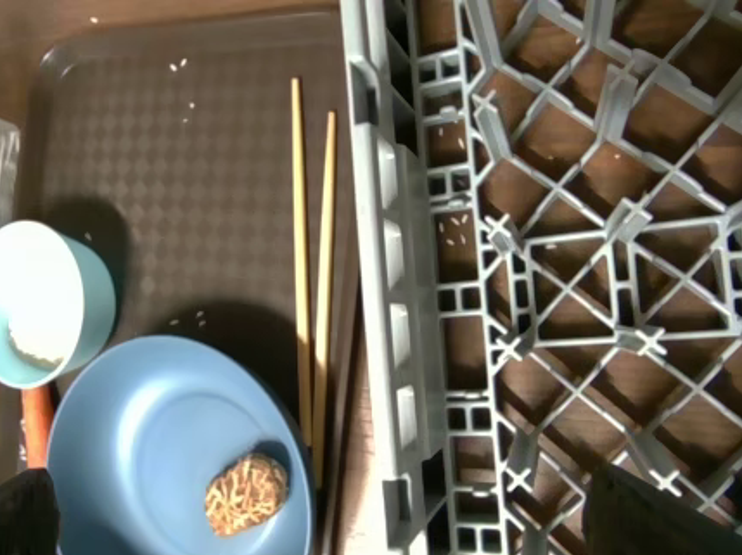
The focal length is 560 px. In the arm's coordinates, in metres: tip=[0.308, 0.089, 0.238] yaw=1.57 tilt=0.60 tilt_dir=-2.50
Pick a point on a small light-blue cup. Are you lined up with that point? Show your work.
Small light-blue cup: pixel (37, 267)
Spot straight below the gripper: (487, 388)
Gap right in the image: about -0.331 m
Gap up in the image: about 0.081 m
Image right, in the arm's axes = (cos(yaw), sin(yaw)) = (cos(1.57), sin(1.57)) = (0.001, 1.000)
Image up, in the arm's axes = (-sin(yaw), cos(yaw)) = (-1.000, 0.001)
Move = gap right * image right + gap up * image up = -0.331 * (0.001, 1.000) + 0.081 * (-1.000, 0.001) = (-0.081, -0.331) m
Goal = tip + move = (0.308, 0.089) + (-0.081, -0.331) = (0.227, -0.242) m
Distance to move = sqrt((-0.081)^2 + (-0.331)^2) = 0.341 m
Lined up (within 0.02 m)? 0.341 >= 0.02, so no
